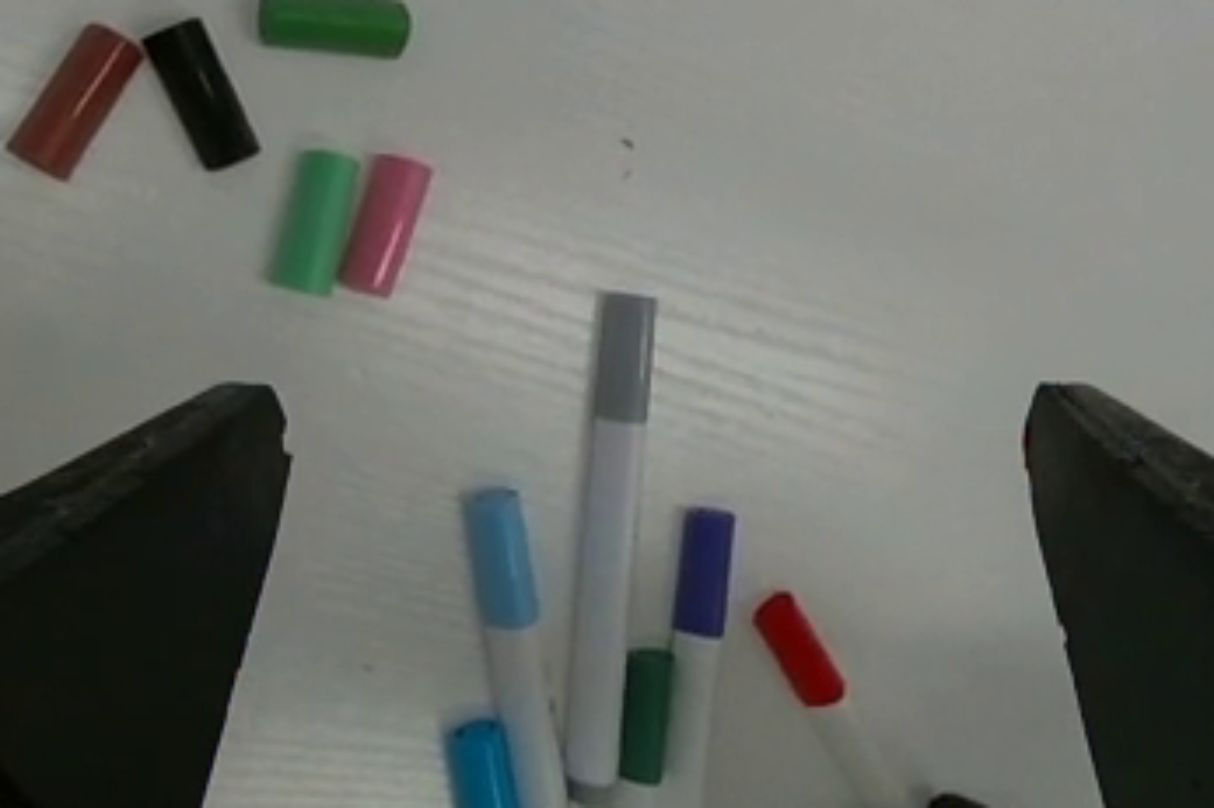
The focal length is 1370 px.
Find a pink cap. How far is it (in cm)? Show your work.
Pixel: (397, 187)
Edge pixels: (365, 293), (405, 158)
Size in pixels = √((405 - 365)² + (293 - 158)²) = 141 px
Actual size ≈ 3.0 cm
Depth = focal length · actual size / size in pixels = 1370 · 3.0 / 141 = 29.1 cm
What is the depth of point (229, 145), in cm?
27.8
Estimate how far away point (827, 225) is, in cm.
36.1
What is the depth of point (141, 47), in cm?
27.4
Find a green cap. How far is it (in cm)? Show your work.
Pixel: (645, 718)
Edge pixels: (640, 781), (652, 648)
Size in pixels = √((652 - 640)² + (781 - 648)²) = 134 px
Actual size ≈ 3.2 cm
Depth = focal length · actual size / size in pixels = 1370 · 3.2 / 134 = 32.7 cm
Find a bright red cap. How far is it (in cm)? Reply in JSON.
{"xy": [785, 631], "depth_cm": 35.1}
